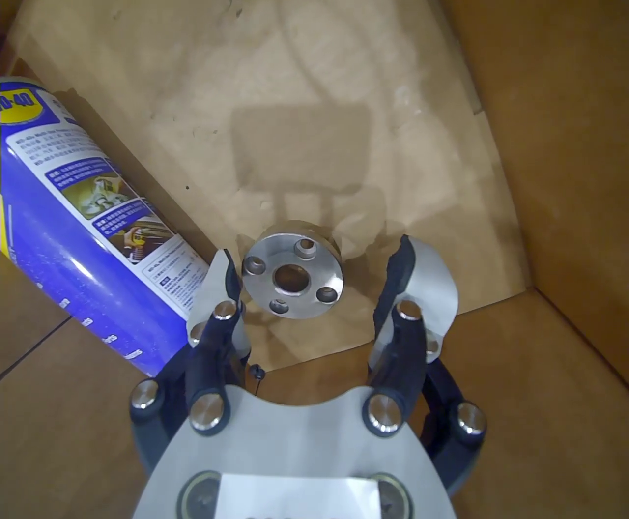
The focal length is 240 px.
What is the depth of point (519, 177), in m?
0.100
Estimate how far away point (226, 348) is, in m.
0.074
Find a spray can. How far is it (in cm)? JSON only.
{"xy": [73, 221], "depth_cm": 9.2}
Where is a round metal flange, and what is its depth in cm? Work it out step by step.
Pixel: (292, 278)
Edge pixels: (258, 239), (332, 305)
Size in pixels = sqrt((332 - 258)^2 + (305 - 239)^2) = 99 px
True size: about 4.8 cm
Distance from the camera = focal length * true size / size in pixels = 240 * 4.8 / 99 = 11.6 cm
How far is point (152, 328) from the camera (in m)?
0.107
